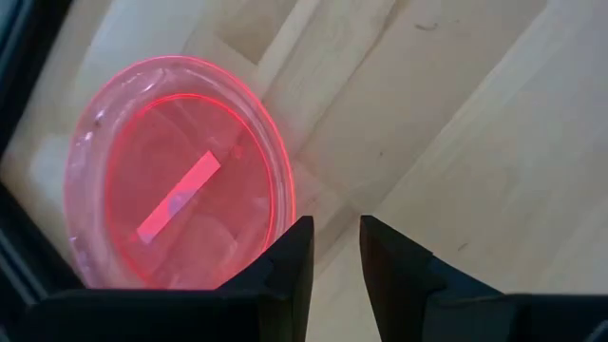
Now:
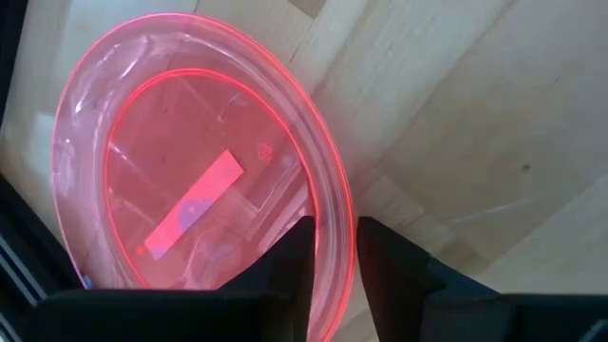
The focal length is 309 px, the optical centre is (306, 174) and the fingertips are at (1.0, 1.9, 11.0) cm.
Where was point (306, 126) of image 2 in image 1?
[264, 130]
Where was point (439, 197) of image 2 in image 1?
[333, 176]
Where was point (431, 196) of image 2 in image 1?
[329, 176]
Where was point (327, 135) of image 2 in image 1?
[277, 135]
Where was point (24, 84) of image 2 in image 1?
[39, 109]
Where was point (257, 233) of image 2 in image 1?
[228, 214]
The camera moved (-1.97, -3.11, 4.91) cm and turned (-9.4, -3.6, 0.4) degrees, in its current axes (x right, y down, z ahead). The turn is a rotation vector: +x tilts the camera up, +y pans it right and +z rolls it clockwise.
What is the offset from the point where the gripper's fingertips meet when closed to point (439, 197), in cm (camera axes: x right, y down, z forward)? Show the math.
Same point in image 1: (333, 176)
Lens distortion: small
With the camera's turn undone = (333, 176) rotated by (9.4, 3.6, -0.4) degrees = (353, 124)
Shift in x = 353 - 439 = -86 px
Pixels from centre = 353 - 306 = 47 px
Depth = (focal length × move right - pixels from centre × move ahead) / shift = (309 × (-1.97) - 47 × 4.91) / (-86) = (-608.73 - 230.77) / (-86) = -839.5 / (-86) = 9.8 cm
Right of the camera = (x - centre x) × depth / focal length = (439 - 306) × 9.8 / 309 = 4.2 cm
Down from the camera = (y - centre y) × depth / focal length = (197 - 174) × 9.8 / 309 = 0.7 cm
From the fingertips = (right, down, depth) - fingertips = (4.2, 0.7, 9.8) - (1.0, 1.9, 11.0) = (3.2, -1.2, -1.2) cm
Is that point where the fingertips would close? maybe
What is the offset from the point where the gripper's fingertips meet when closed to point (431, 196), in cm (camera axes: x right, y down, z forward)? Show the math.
Same point in image 1: (329, 176)
Lens distortion: small
With the camera's turn undone = (329, 176) rotated by (9.4, 3.6, -0.4) degrees = (349, 124)
Shift in x = 349 - 431 = -82 px
Pixels from centre = 349 - 306 = 43 px
Depth = (focal length × move right - pixels from centre × move ahead) / shift = (309 × (-1.97) - 43 × 4.91) / (-82) = (-608.73 - 211.13) / (-82) = -819.86 / (-82) = 10.0 cm
Right of the camera = (x - centre x) × depth / focal length = (431 - 306) × 10.0 / 309 = 4.0 cm
Down from the camera = (y - centre y) × depth / focal length = (196 - 174) × 10.0 / 309 = 0.7 cm
From the fingertips = (right, down, depth) - fingertips = (4.0, 0.7, 10.0) - (1.0, 1.9, 11.0) = (3.0, -1.2, -1.0) cm
Is that point where the fingertips would close? maybe
